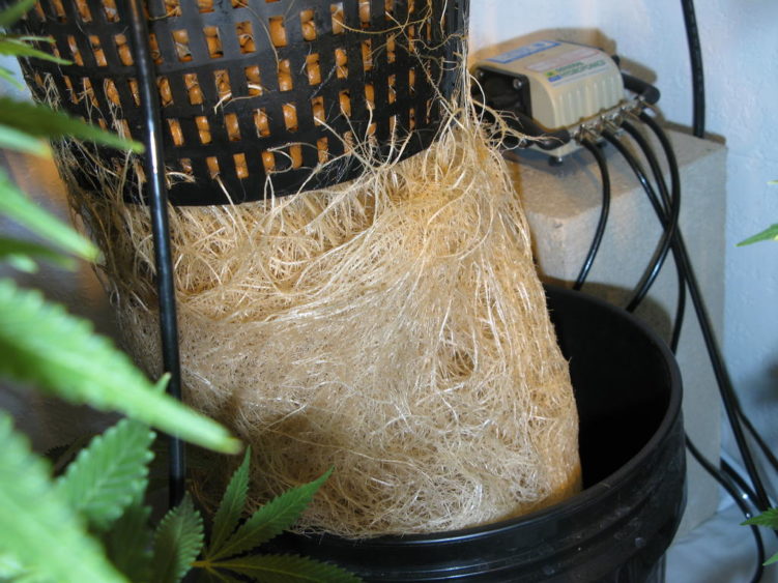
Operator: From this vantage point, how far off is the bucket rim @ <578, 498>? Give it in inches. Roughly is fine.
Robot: Roughly 28 in from the viewpoint.
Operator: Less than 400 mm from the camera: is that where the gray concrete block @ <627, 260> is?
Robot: no
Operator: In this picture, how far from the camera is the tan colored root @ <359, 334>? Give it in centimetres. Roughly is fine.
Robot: 69 cm from the camera.
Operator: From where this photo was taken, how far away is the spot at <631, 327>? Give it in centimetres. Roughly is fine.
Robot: Around 88 cm.
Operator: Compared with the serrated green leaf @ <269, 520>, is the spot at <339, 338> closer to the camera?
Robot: no
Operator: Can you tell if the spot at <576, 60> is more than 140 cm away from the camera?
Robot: no
